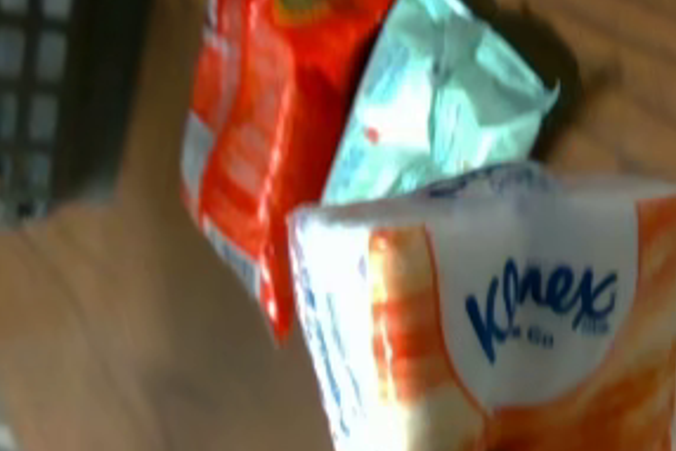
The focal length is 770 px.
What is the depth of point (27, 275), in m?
0.67
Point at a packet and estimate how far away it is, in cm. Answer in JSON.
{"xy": [485, 284], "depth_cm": 8.5}
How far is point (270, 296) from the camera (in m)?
0.30
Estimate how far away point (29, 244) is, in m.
0.66
